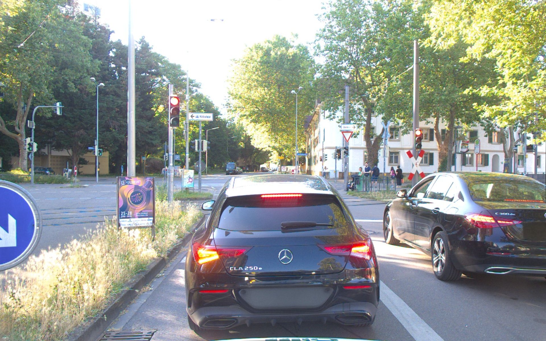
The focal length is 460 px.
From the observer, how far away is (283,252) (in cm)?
352

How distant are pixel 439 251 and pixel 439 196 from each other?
3.48 ft

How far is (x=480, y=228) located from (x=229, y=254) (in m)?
3.30

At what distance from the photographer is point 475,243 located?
5534 mm

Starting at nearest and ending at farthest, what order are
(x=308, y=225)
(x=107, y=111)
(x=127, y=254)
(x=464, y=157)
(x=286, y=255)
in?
(x=286, y=255), (x=308, y=225), (x=127, y=254), (x=107, y=111), (x=464, y=157)

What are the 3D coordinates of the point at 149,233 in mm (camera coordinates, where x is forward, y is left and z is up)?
(8650, 2420, -1175)

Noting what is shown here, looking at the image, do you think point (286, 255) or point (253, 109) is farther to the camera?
point (253, 109)

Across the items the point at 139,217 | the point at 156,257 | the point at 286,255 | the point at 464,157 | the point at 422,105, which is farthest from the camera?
the point at 464,157

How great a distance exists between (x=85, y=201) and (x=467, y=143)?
173ft

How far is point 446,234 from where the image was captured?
20.4 ft

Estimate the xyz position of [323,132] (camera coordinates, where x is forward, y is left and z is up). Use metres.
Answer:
(63.64, -6.39, 4.65)

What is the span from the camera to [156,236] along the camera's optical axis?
8315 mm

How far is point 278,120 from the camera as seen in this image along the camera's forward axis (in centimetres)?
6355

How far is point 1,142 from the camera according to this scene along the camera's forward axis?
51.8 metres

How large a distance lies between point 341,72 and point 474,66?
12705 mm

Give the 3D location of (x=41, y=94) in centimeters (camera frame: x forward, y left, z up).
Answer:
(3769, 1940, 577)

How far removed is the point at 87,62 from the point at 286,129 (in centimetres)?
3141

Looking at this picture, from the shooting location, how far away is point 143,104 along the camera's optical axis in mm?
62669

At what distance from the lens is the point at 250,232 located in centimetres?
373

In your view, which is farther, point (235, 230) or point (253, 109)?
point (253, 109)

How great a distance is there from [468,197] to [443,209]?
45 centimetres

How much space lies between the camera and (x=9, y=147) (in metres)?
52.1

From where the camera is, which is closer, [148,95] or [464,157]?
[464,157]
